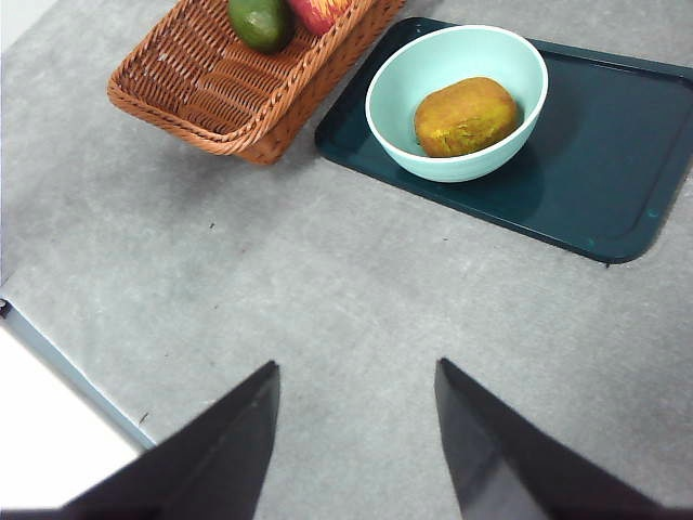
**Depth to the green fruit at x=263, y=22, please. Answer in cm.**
The depth is 43.3 cm.

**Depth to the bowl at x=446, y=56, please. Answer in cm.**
The depth is 36.6 cm.

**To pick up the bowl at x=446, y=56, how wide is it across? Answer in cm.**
My estimate is 11.9 cm.

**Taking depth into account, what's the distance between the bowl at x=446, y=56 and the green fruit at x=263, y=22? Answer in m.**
Roughly 0.174 m in a straight line.

